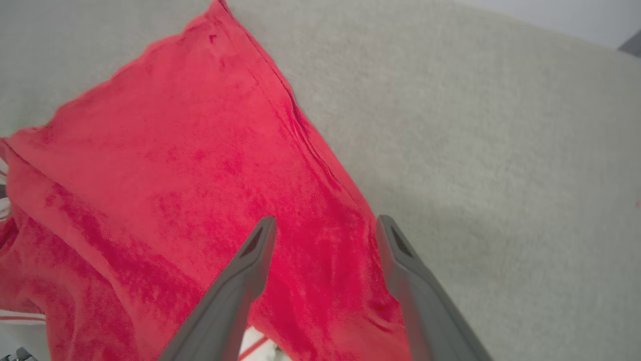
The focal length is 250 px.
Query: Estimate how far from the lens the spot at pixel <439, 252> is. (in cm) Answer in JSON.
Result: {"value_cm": 17.9}
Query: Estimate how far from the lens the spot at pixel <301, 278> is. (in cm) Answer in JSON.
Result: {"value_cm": 18.3}
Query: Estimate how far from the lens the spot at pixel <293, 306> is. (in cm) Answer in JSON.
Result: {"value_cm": 18.0}
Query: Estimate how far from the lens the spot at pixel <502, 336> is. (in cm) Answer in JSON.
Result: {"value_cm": 16.2}
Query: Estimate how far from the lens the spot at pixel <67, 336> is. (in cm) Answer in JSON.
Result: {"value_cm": 18.1}
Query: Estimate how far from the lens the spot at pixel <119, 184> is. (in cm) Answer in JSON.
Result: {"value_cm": 21.6}
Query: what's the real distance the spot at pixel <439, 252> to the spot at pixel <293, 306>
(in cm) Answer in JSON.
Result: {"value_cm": 11.4}
